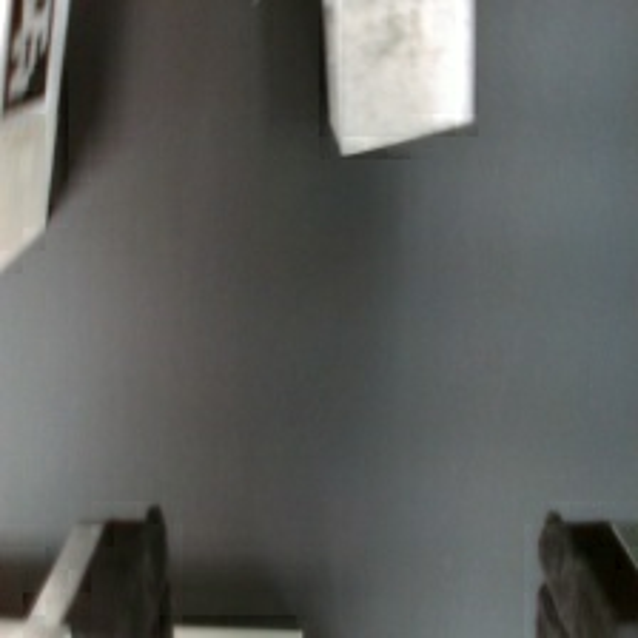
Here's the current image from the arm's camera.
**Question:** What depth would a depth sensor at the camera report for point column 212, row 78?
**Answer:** ~12.8 centimetres.

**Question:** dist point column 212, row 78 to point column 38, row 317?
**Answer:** ~6.7 centimetres.

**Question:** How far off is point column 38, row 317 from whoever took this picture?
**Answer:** ~13.6 centimetres.

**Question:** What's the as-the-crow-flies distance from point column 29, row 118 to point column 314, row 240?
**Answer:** ~7.7 centimetres.

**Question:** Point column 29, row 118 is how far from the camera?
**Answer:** ~11.3 centimetres.

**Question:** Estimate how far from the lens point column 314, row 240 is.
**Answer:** ~14.0 centimetres.

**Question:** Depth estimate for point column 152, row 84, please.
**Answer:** ~12.7 centimetres.

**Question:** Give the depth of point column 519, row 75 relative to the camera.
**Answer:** ~13.6 centimetres.

